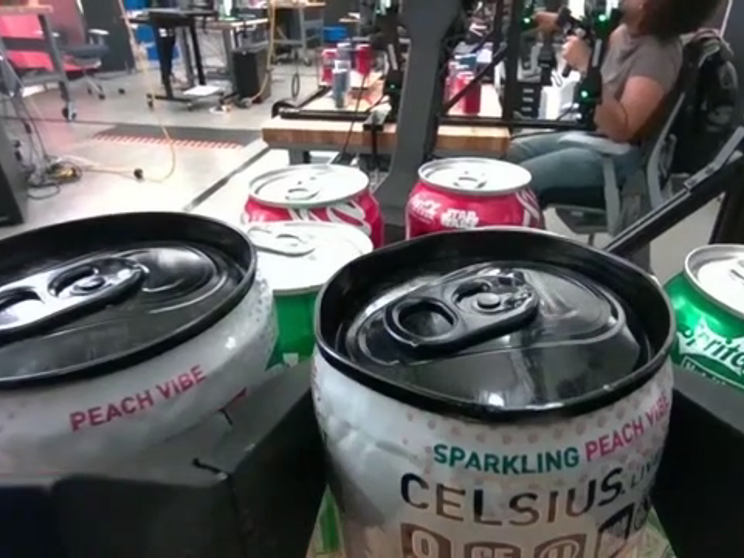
gripper lateral delta to the green can at pixel column 304, row 248	2 in left.
which closer to hand, the black-topped can at pixel column 109, row 318 or the silver-topped can at pixel column 470, row 194	The black-topped can.
the green can at pixel column 304, row 248 distance from lens	6 in.
